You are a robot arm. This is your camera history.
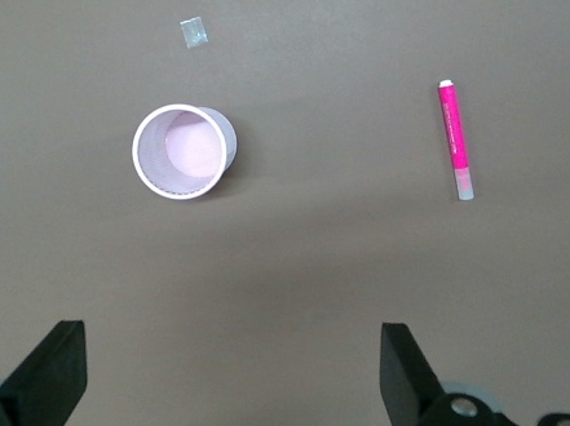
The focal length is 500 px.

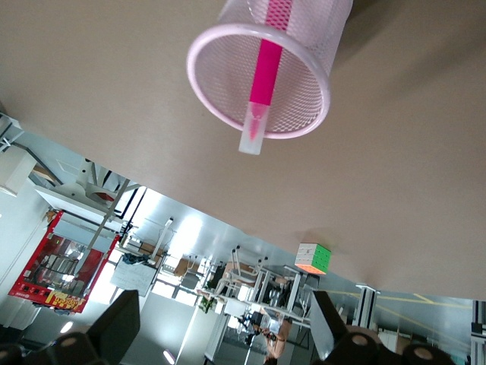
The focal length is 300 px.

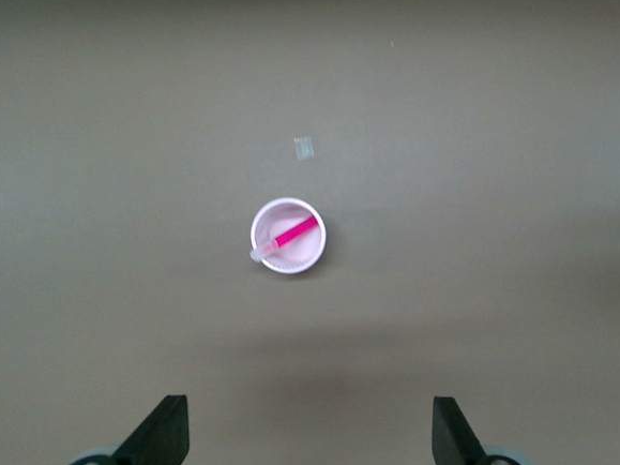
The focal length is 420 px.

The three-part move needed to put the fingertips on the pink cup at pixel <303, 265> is 35 mm left, 8 mm up and 375 mm forward.
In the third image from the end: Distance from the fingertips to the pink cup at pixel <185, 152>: 387 mm.
